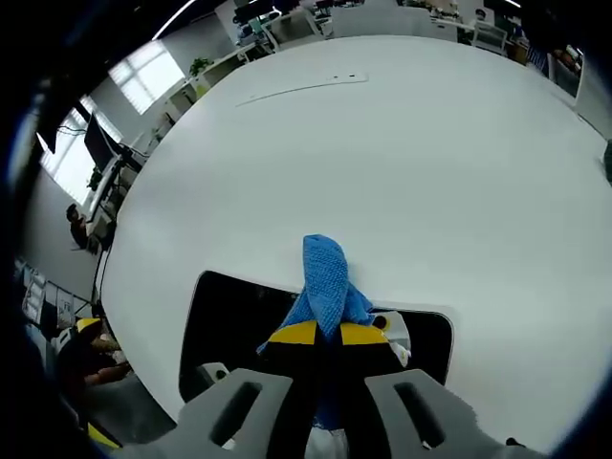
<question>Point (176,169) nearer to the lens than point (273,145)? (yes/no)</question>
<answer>no</answer>
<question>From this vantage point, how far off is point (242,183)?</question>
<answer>23.6 centimetres</answer>
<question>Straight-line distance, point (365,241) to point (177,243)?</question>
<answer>24.2 centimetres</answer>
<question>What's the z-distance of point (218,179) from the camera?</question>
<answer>25.8 centimetres</answer>
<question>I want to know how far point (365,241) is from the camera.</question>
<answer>15.8 centimetres</answer>
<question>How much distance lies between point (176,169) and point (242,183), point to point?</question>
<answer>24.2 centimetres</answer>
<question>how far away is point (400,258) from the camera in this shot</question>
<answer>14.3 centimetres</answer>
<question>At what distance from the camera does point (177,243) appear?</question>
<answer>22.8 centimetres</answer>
